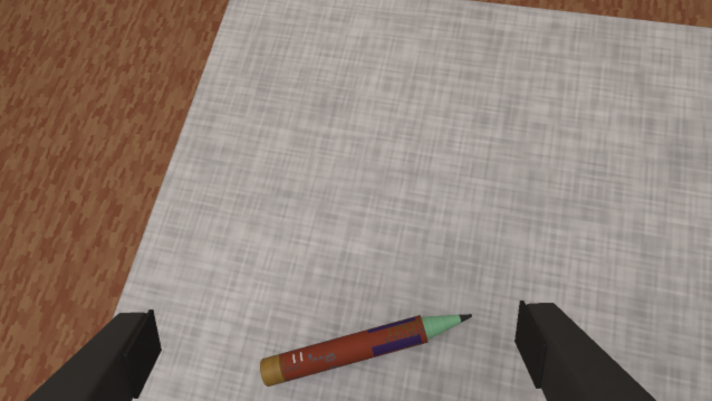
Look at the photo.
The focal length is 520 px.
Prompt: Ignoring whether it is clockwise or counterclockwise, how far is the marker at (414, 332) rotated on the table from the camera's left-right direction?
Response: Approx. 15°.

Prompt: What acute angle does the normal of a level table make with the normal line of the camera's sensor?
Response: Approx. 20°.

